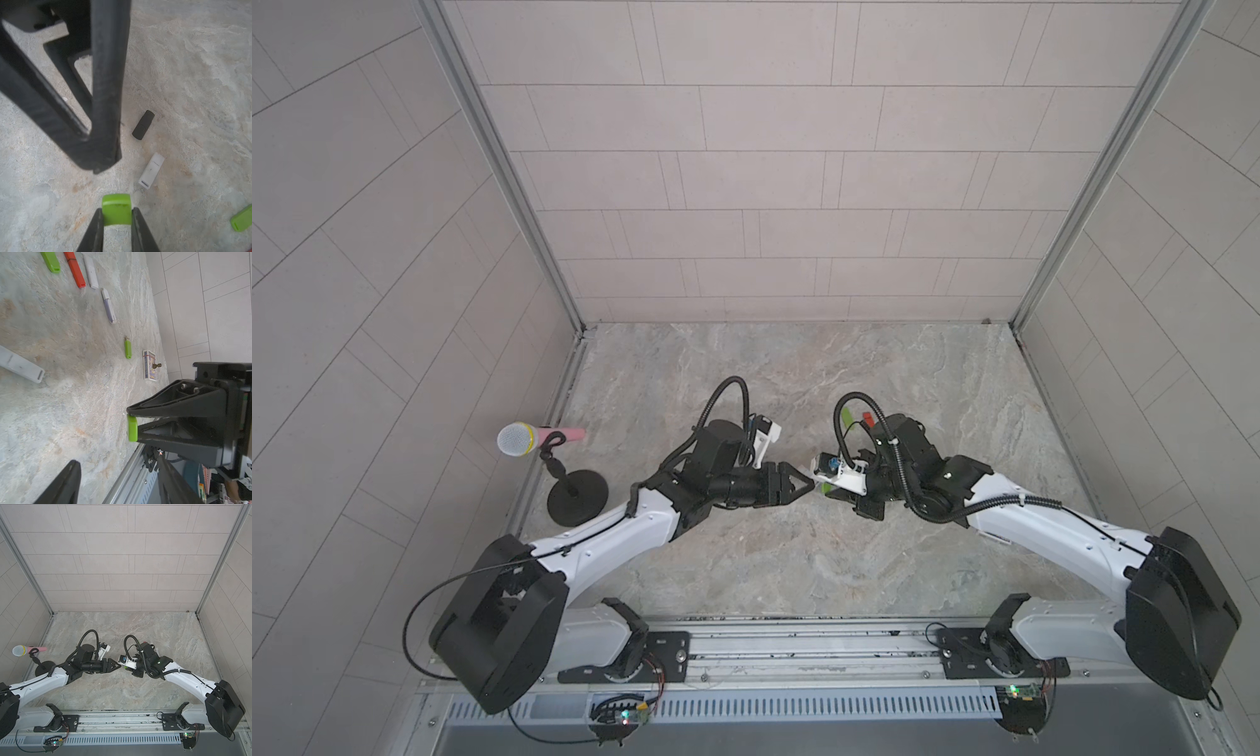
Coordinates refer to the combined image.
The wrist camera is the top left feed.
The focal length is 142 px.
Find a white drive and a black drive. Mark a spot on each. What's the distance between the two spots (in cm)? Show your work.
White drive: at (151, 170), depth ~ 23.0 cm
Black drive: at (143, 127), depth ~ 24.3 cm
Gap across the image ~ 6.6 cm
Depth gap = 24.3 - 23.0 = 1.3 cm
Straight-line distance = sqrt(gap across the image**2 + depth gap**2) = sqrt(6.6**2 + 1.3**2) = 6.7 cm
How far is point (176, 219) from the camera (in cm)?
21.4
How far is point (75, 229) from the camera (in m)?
0.191
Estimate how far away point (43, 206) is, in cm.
19.2
